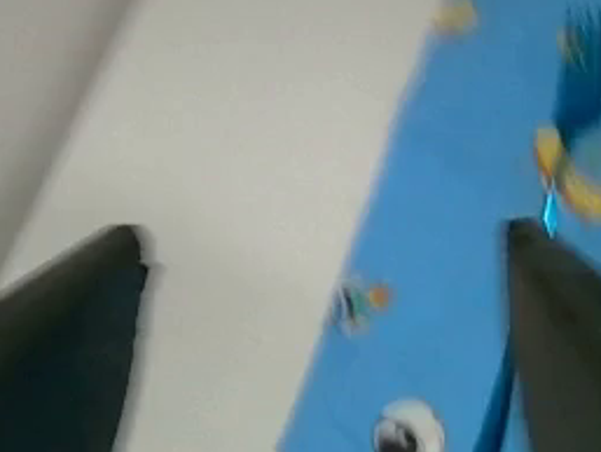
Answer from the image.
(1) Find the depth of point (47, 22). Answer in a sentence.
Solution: Measured from the camera, point (47, 22) is 0.623 metres away.
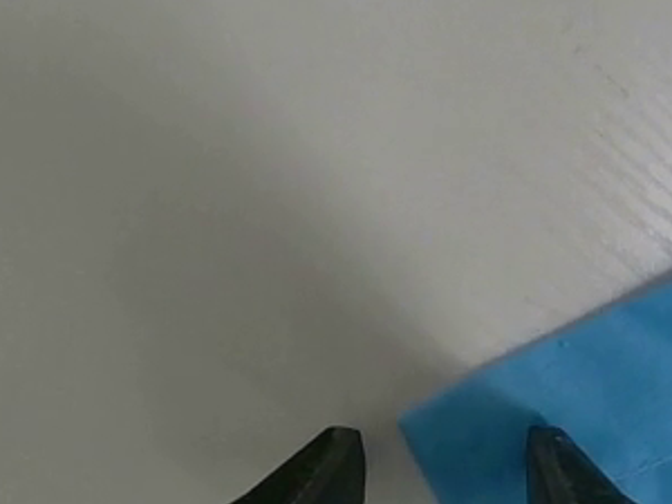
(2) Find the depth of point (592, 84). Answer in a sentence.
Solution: Measured from the camera, point (592, 84) is 0.141 metres away.
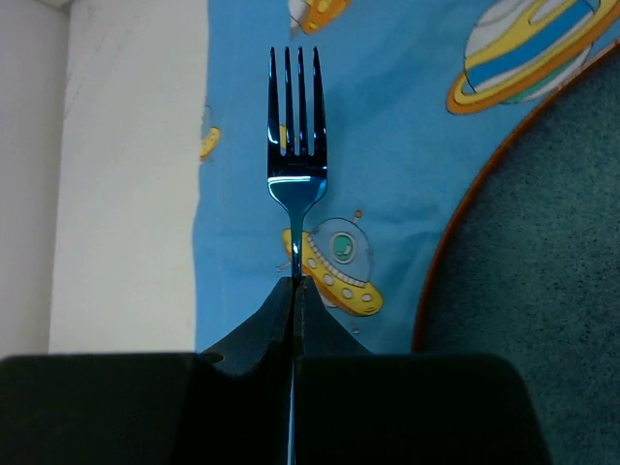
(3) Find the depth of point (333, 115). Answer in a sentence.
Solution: Measured from the camera, point (333, 115) is 0.175 metres away.
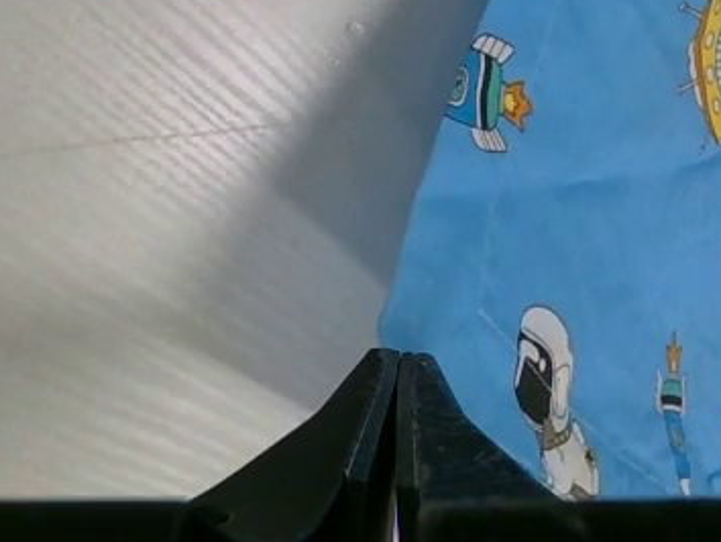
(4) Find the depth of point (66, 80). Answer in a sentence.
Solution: Measured from the camera, point (66, 80) is 0.169 metres away.
